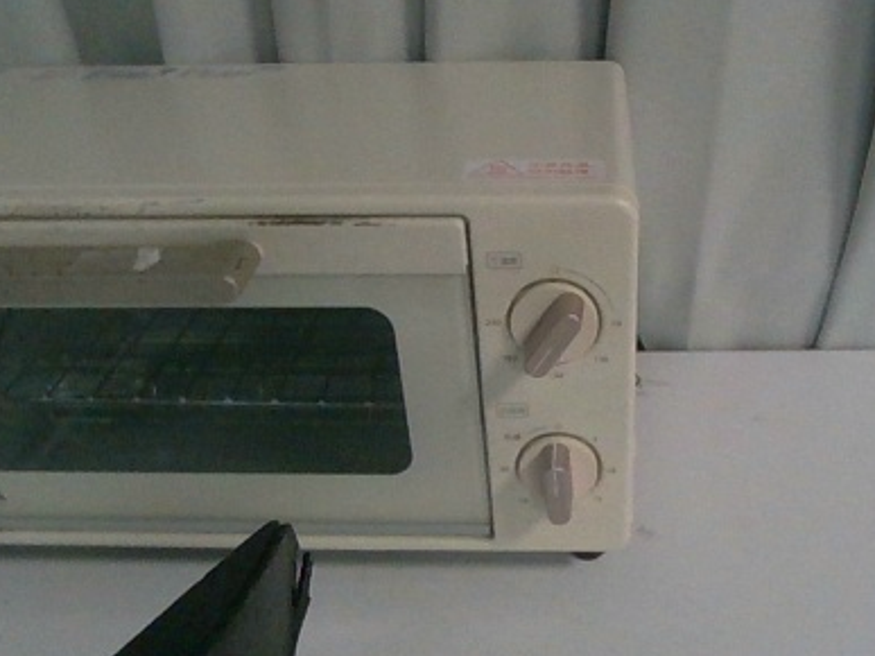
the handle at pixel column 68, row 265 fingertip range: 29.4 cm
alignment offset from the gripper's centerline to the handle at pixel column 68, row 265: 18.4 cm to the left; 7.4 cm down
